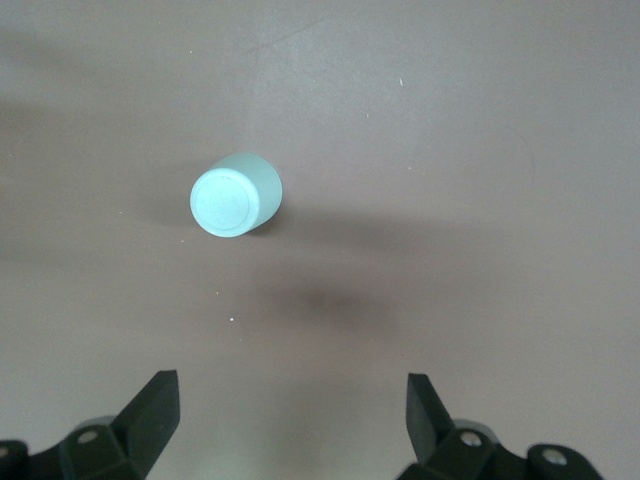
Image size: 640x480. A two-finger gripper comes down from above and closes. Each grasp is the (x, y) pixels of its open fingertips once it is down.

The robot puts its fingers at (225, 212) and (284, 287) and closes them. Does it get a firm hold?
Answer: No

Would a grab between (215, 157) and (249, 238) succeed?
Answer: Yes

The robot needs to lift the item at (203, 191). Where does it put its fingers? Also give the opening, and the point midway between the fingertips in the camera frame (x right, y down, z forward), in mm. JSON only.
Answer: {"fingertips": [[212, 156], [261, 235]], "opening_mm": 79, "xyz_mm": [-74, -39, 335]}

